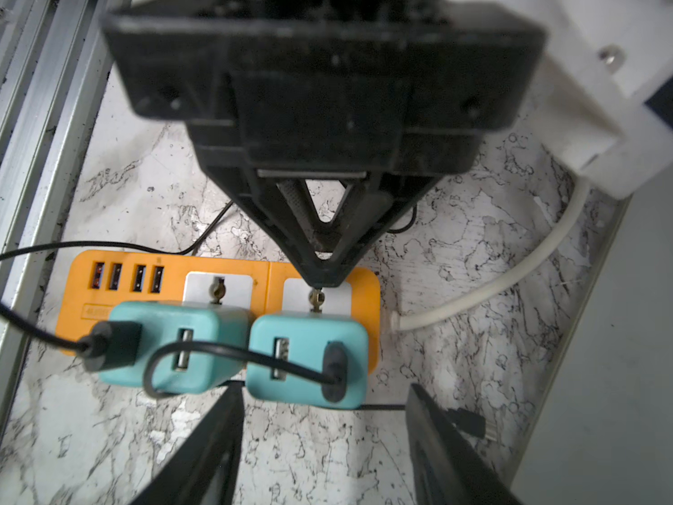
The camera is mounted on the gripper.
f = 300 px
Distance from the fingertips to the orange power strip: 126 mm.
